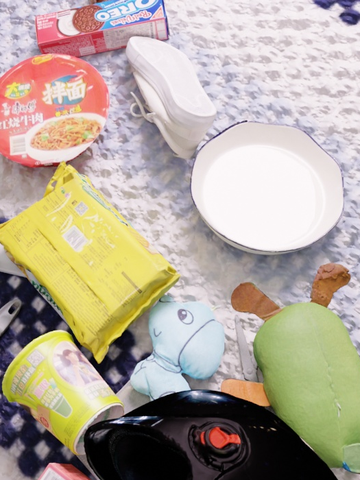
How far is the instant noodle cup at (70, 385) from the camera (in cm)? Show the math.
Edge pixels: (37, 337), (118, 417)
Actual span across the line of sight ~ 13.9 cm
Span in pixels = sqrt((118 - 37)**2 + (417 - 337)**2) = 114 px
Focal length ~ 630 px
Distance = focal length * actual span / span in pixels = 630 * 13.9 / 114 = 76.8 cm
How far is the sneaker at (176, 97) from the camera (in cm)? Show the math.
Edge pixels: (126, 47), (211, 126)
Actual span across the line of sight ~ 17.3 cm
Span in pixels = sqrt((211 - 126)**2 + (126 - 47)**2) = 116 px
Distance = focal length * actual span / span in pixels = 630 * 17.3 / 116 = 94.0 cm
